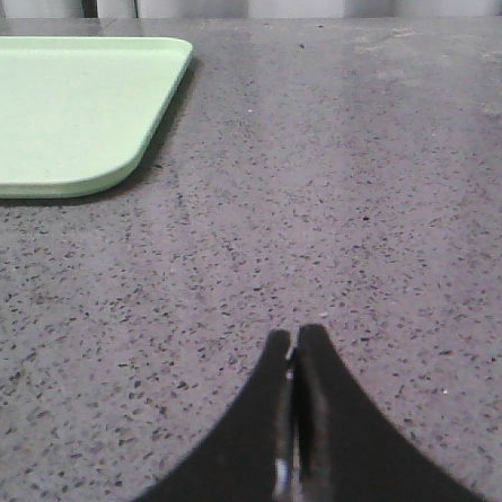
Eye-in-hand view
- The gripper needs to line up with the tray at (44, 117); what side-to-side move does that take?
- Left by 16.9 cm.
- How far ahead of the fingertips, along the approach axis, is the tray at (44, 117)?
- 26.9 cm.
